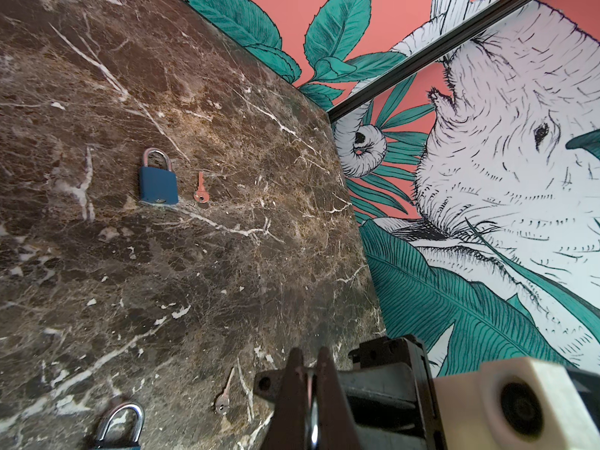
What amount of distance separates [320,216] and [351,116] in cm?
44.4

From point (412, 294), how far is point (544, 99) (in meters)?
0.55

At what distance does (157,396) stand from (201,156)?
268 mm

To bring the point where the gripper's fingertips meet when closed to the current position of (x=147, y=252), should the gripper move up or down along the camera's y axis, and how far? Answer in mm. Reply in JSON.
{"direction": "up", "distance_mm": 22}

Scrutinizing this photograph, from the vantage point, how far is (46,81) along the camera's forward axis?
24.9 centimetres

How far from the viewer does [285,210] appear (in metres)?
0.48

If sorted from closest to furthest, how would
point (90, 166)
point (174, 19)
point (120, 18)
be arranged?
point (90, 166) < point (120, 18) < point (174, 19)

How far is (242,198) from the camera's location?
40.5cm

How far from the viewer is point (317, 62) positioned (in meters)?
0.66

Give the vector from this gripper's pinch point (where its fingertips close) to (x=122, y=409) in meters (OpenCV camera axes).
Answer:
(-0.150, 0.094, 0.127)

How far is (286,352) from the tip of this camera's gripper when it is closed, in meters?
0.32

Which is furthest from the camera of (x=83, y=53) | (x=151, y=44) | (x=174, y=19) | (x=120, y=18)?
(x=174, y=19)

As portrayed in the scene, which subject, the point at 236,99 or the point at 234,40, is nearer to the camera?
the point at 236,99

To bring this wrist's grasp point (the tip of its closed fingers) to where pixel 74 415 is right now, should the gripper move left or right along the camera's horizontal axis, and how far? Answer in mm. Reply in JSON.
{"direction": "left", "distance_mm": 175}

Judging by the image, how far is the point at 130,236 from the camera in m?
0.27

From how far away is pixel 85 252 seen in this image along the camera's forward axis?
23.7 centimetres

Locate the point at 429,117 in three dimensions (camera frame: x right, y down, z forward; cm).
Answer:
(37.7, -29.3, 70.3)

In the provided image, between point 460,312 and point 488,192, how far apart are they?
0.988 feet

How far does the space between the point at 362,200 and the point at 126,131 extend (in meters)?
0.66

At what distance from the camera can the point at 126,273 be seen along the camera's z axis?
25.7 cm

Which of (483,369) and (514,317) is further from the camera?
(514,317)

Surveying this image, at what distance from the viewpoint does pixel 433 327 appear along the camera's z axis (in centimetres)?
69.2

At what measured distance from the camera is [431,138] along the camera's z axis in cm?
69.9

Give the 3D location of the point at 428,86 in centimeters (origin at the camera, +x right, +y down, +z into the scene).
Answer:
(37.6, -38.1, 70.6)

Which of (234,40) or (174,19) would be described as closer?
(174,19)

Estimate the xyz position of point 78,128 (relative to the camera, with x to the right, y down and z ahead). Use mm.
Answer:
(-216, -89, 258)

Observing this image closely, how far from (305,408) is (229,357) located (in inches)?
11.12
